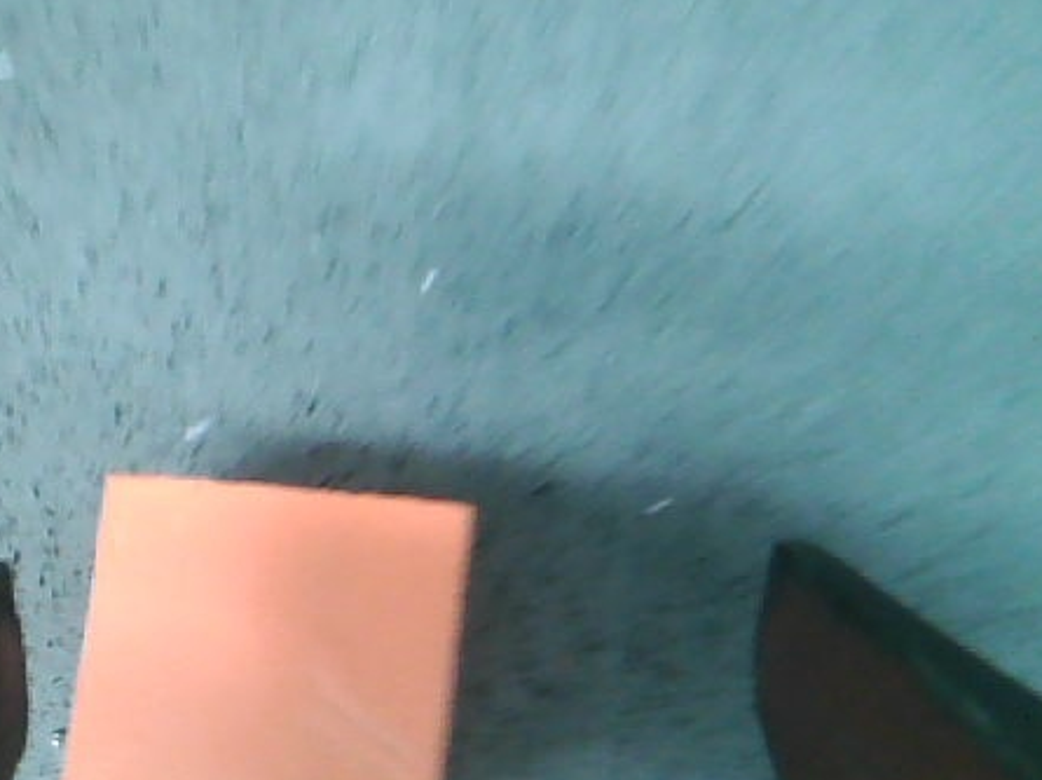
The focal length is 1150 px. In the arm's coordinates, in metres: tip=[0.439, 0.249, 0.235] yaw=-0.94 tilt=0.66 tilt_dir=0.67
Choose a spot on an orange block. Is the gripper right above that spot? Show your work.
Orange block: at (268, 689)
Spot straight below the gripper: (427, 654)
Gap right in the image ≈ -0.024 m
Gap up in the image ≈ -0.005 m
Image right, in the arm's axes = (cos(yaw), sin(yaw)) = (cos(-0.94), sin(-0.94)) = (0.590, -0.808)
Image up, in the arm's axes = (-sin(yaw), cos(yaw)) = (0.808, 0.590)
Move = gap right · image right + gap up · image up = -0.024 · (0.590, -0.808) + (-0.005) · (0.808, 0.590) = (-0.018, 0.016) m
New position = tip + move = (0.439, 0.249) + (-0.018, 0.016) = (0.421, 0.265) m
Length of the move = √((-0.018)² + 0.016²) = 0.024 m
Lined up (within 0.02 m)? 0.024 ≥ 0.02, so no
